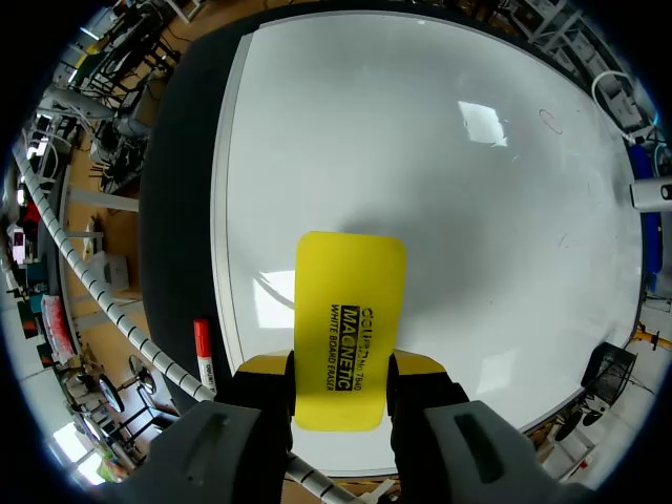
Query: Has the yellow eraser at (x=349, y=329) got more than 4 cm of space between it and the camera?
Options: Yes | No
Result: Yes
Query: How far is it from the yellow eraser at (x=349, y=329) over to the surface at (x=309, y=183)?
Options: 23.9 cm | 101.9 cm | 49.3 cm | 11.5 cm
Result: 11.5 cm
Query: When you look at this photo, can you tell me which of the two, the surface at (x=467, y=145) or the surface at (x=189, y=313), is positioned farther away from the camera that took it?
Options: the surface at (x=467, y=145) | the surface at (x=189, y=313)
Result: the surface at (x=189, y=313)
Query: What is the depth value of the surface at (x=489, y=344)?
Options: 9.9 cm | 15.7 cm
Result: 15.7 cm
